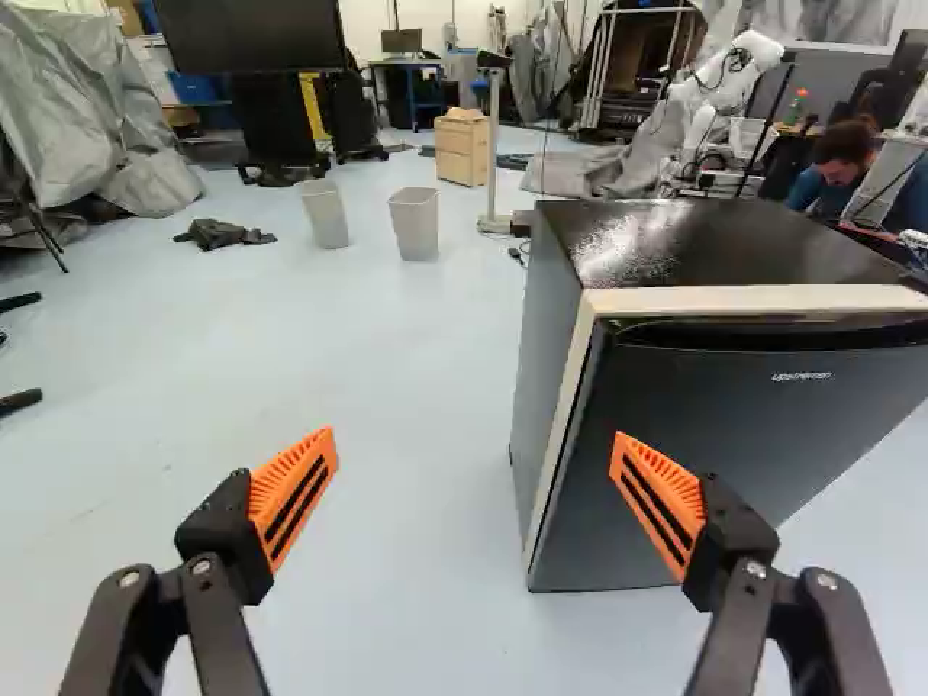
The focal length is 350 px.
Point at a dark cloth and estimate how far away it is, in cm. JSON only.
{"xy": [221, 234], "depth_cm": 234.1}
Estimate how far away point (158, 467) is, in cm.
105.1
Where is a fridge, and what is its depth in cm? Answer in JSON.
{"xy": [724, 450], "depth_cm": 46.1}
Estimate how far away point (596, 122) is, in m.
4.95
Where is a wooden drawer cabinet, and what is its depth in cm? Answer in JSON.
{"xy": [461, 145], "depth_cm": 318.3}
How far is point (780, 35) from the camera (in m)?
2.39
